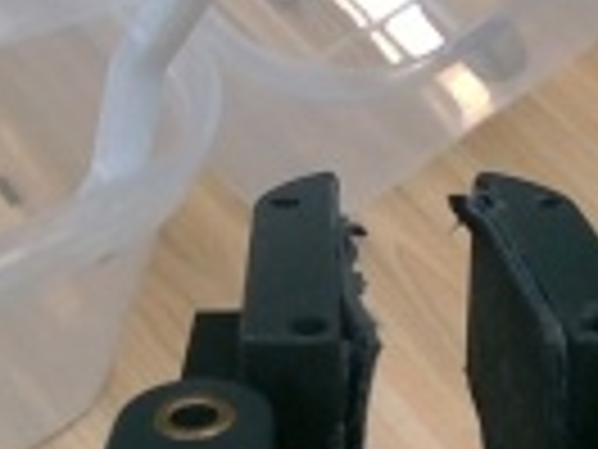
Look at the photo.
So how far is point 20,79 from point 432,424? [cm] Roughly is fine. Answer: 16cm
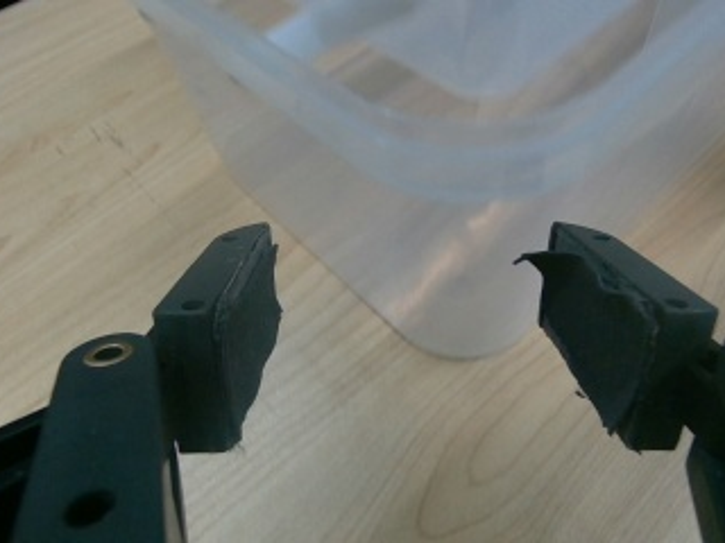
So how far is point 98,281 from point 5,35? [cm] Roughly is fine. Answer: 27cm
